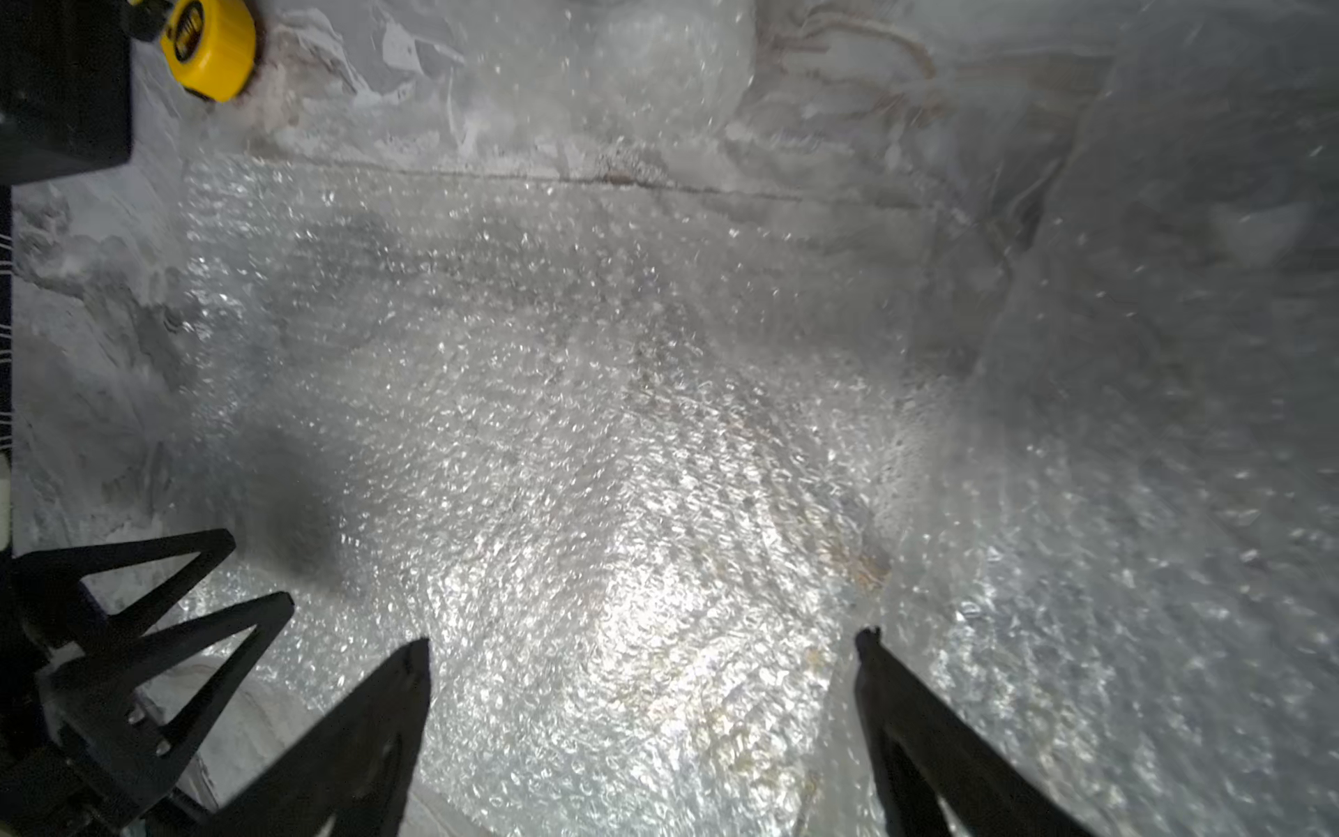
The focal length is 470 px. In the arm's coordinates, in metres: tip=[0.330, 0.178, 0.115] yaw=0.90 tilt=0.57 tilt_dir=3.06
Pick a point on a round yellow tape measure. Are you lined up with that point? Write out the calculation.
Round yellow tape measure: pixel (206, 39)
Going straight down, the gripper lands at: (739, 544)
Offset right in the picture: about -0.302 m
Offset up in the picture: about 0.248 m
Picture right, in the arm's axes = (cos(yaw), sin(yaw)) = (cos(0.90), sin(0.90)) = (0.622, 0.783)
Picture up, in the arm's axes = (-sin(yaw), cos(yaw)) = (-0.783, 0.622)
Move = offset right * picture right + offset up * picture up = -0.302 * (0.622, 0.783) + 0.248 * (-0.783, 0.622) = (-0.382, -0.082) m
Goal = tip + move = (0.330, 0.178) + (-0.382, -0.082) = (-0.052, 0.096) m
Distance to move = sqrt((-0.382)^2 + (-0.082)^2) = 0.391 m
Lined up (within 0.02 m)? 0.391 >= 0.02, so no
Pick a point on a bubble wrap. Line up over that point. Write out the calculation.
Bubble wrap: pixel (481, 446)
Going straight down, the gripper lands at: (739, 544)
Offset right in the picture: about -0.130 m
Offset up in the picture: about 0.033 m
Picture right, in the arm's axes = (cos(yaw), sin(yaw)) = (cos(0.90), sin(0.90)) = (0.622, 0.783)
Picture up, in the arm's axes = (-sin(yaw), cos(yaw)) = (-0.783, 0.622)
Move = offset right * picture right + offset up * picture up = -0.130 * (0.622, 0.783) + 0.033 * (-0.783, 0.622) = (-0.107, -0.081) m
Goal = tip + move = (0.330, 0.178) + (-0.107, -0.081) = (0.223, 0.097) m
Distance to move = sqrt((-0.107)^2 + (-0.081)^2) = 0.134 m
Lined up before the move (within 0.02 m)? 0.134 >= 0.02, so no
